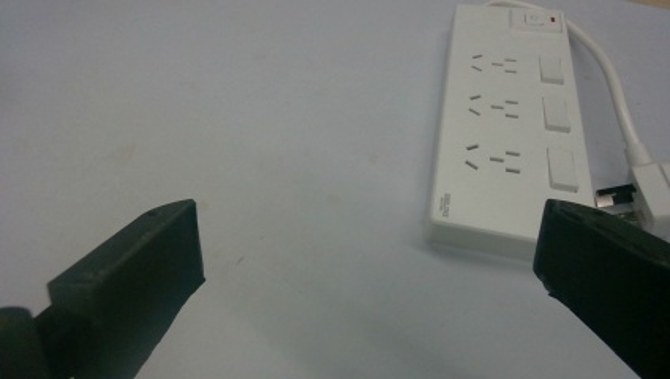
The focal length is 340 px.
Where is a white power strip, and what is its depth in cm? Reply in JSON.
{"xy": [511, 163], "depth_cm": 20.1}
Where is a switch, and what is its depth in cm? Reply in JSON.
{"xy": [560, 157], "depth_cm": 19.9}
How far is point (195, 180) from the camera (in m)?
0.242
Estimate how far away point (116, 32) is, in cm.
35.6
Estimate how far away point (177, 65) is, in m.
0.315
